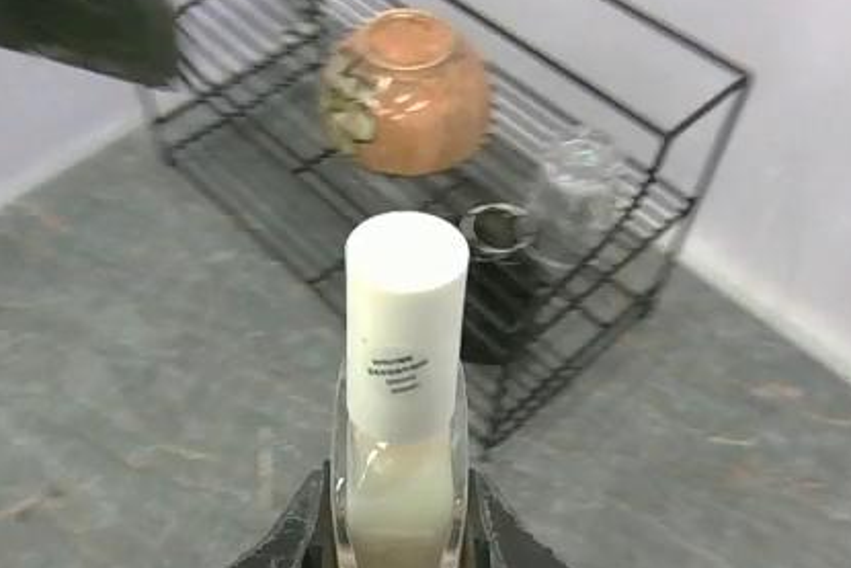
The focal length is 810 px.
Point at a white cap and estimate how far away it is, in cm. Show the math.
Pixel: (407, 257)
Endpoints: (347, 327), (460, 327)
Size in pixels = 460 − 347 = 113 px
True size ≈ 1.5 cm
Depth = focal length × true size ÷ size in pixels = 810 × 1.5 ÷ 113 = 10.8 cm
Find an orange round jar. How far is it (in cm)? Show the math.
Pixel: (407, 91)
Endpoints: (320, 92), (489, 92)
Size in pixels = 489 − 320 = 169 px
True size ≈ 11.7 cm
Depth = focal length × true size ÷ size in pixels = 810 × 11.7 ÷ 169 = 56.1 cm
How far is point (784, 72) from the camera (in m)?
0.571
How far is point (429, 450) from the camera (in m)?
0.122
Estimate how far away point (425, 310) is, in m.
0.102
